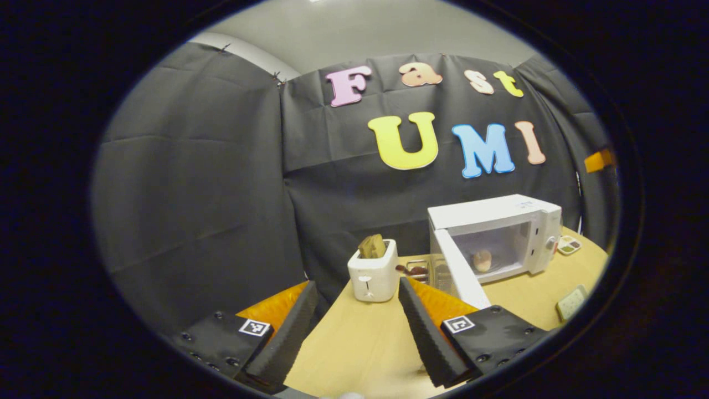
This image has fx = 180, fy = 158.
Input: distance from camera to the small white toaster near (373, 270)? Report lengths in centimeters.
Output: About 47.8 centimeters.
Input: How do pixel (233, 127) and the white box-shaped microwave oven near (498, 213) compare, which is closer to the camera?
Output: The white box-shaped microwave oven near (498, 213) is closer.
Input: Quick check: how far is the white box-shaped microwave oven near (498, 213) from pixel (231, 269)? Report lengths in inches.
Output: Approximately 38.9 inches.
